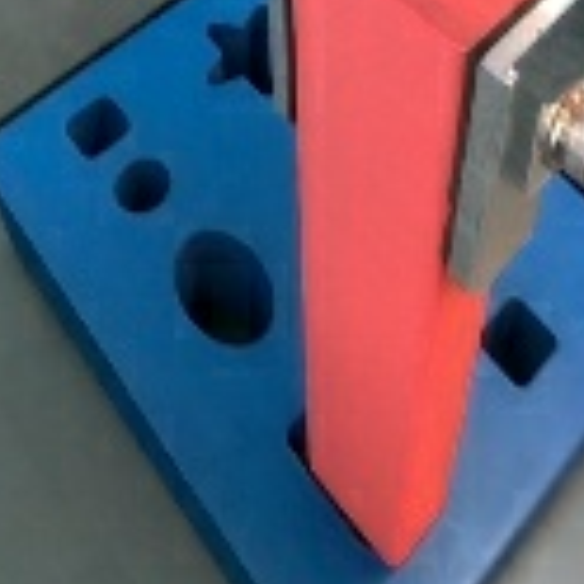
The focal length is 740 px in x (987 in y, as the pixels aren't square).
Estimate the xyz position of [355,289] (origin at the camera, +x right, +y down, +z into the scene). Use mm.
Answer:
(15, 0, 169)

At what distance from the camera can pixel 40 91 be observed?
1.254 ft

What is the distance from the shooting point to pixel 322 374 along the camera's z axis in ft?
0.661

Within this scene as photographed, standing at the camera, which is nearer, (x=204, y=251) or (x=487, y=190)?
(x=487, y=190)

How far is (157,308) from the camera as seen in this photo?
271 mm

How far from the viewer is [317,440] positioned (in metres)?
0.225

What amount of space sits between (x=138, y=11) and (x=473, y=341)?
0.928 ft

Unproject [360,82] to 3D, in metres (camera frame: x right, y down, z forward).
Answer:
(0.013, -0.029, 0.135)

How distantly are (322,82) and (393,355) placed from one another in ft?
0.170

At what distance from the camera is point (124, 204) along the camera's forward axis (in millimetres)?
307

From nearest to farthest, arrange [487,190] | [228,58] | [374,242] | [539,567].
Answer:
[487,190] → [374,242] → [539,567] → [228,58]

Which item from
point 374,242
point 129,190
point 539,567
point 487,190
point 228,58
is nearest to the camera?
point 487,190

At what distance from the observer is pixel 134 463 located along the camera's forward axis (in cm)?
29.8

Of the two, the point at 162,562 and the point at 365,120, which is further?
the point at 162,562

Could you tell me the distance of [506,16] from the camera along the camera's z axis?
115 millimetres

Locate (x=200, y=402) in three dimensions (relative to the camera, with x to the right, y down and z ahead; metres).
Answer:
(-0.031, 0.028, 0.253)

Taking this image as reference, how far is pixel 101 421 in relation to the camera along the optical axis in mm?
308

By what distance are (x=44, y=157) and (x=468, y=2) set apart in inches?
8.92

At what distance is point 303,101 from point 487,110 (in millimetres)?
47

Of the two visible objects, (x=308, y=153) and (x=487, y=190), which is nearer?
(x=487, y=190)

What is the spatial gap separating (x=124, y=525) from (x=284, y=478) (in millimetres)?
81

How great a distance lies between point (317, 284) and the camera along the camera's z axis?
181 millimetres

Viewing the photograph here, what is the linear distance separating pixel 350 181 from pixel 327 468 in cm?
9.7
